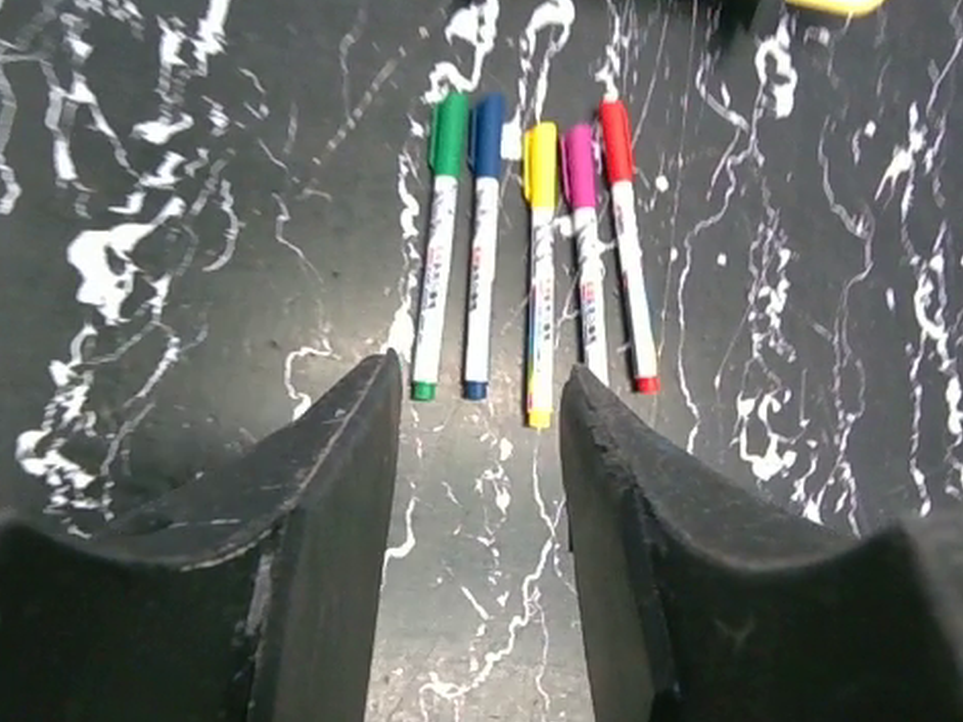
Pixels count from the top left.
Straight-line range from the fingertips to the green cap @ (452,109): 24.0 cm.
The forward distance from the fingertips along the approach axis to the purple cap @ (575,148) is 21.3 cm.
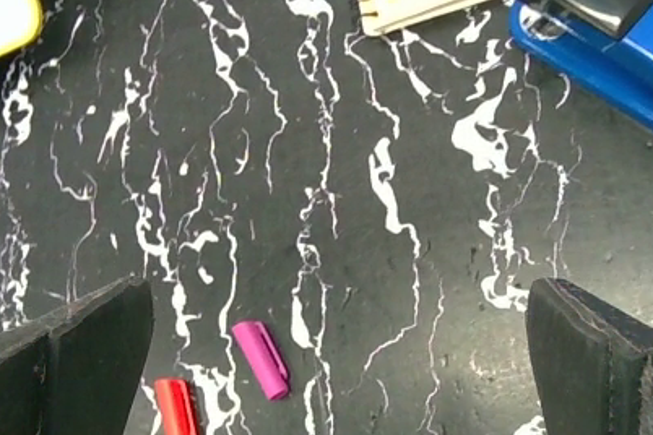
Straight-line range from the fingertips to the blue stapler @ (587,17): 18.1 cm.
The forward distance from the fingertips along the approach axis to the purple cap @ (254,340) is 7.4 cm.
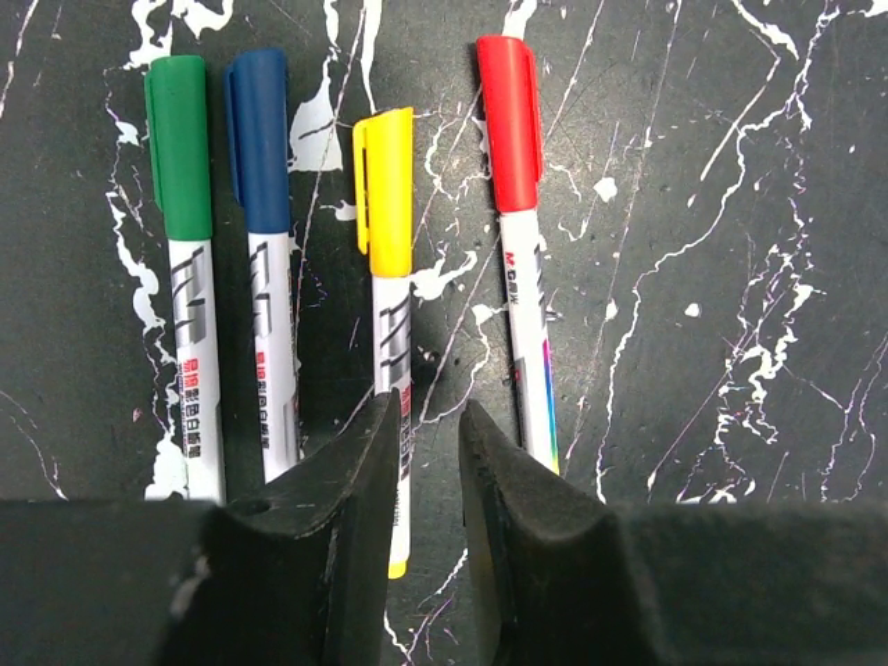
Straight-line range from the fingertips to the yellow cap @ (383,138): 7.0 cm.
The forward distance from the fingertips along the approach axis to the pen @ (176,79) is 4.0 cm.
